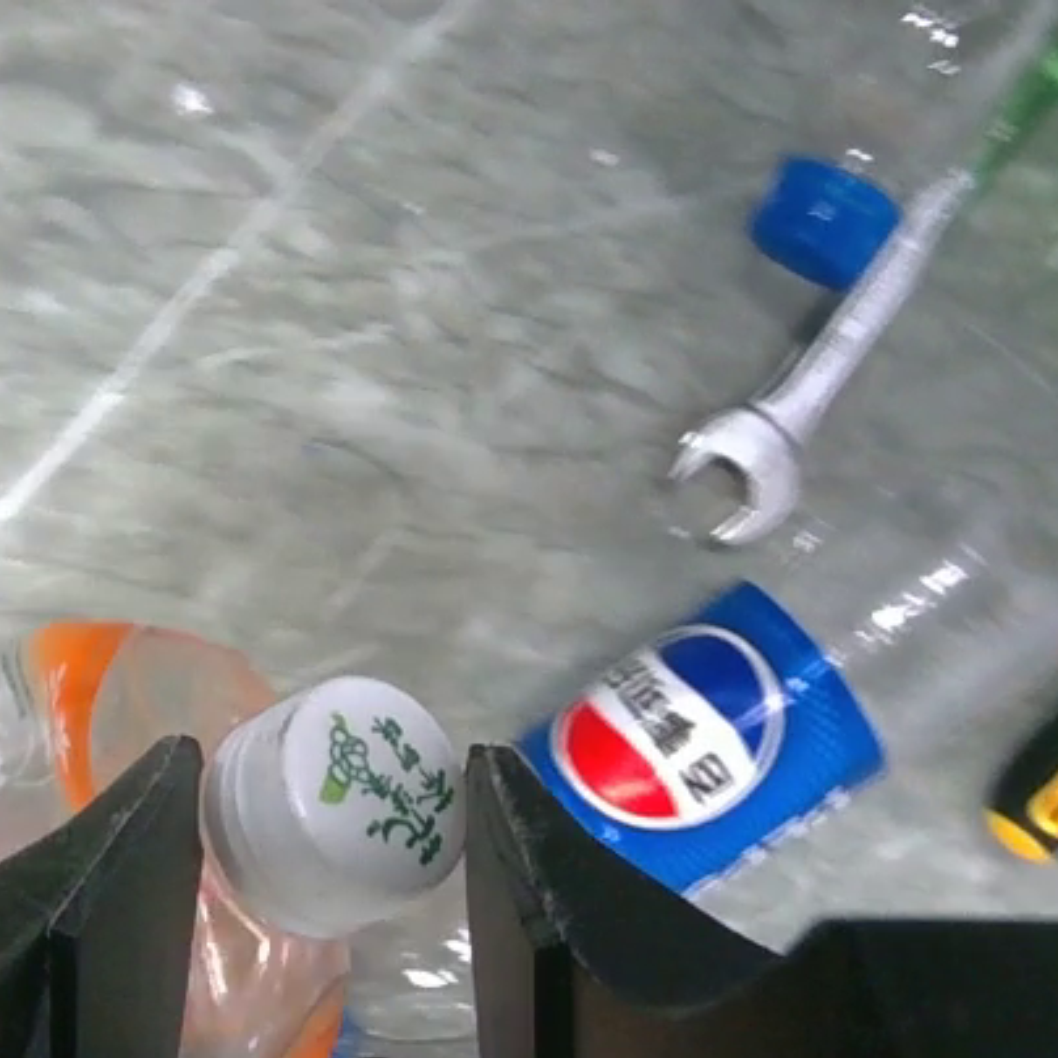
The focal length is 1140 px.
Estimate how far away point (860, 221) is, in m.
0.25
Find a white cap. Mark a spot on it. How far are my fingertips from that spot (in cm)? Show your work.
Where the fingertips would meet: pixel (340, 766), depth ≈ 14.9 cm
White cap: pixel (328, 784), depth ≈ 13.2 cm
Ahead = object depth - fingertip depth = 13.2 - 14.9 = -1.7 cm
Right of the fingertips ≈ -0.1 cm
Down from the fingertips ≈ 0.0 cm
Total distance = √(ahead² + right² + down²) = √((-1.7)² + (-0.1)² + 0.0²) = 1.7 cm
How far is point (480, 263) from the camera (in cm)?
27.5
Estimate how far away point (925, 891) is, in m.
0.35
